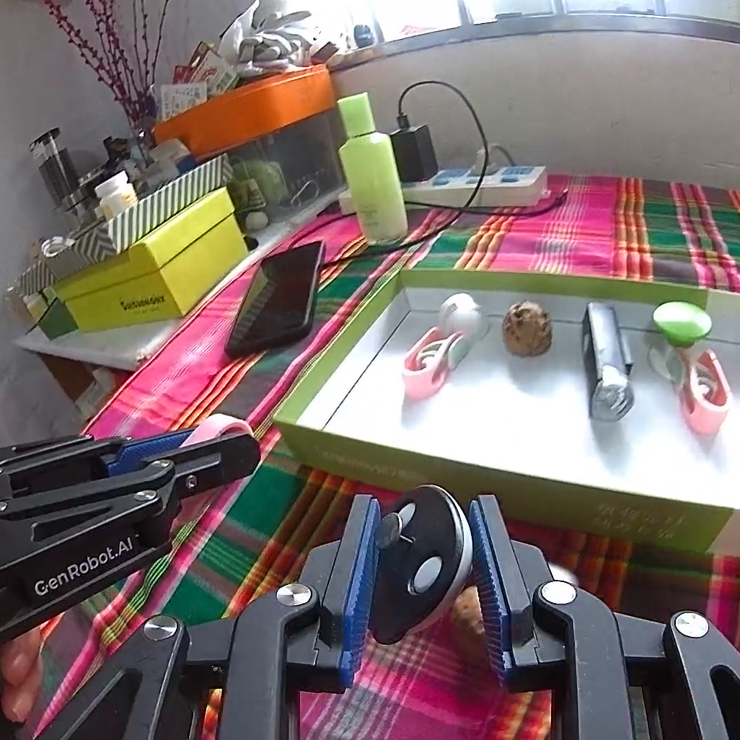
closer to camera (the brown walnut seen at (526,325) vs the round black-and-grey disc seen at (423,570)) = the round black-and-grey disc
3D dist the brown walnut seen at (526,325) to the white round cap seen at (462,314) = 41 millimeters
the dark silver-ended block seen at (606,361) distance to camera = 198 millimeters
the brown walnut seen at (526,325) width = 29 millimeters
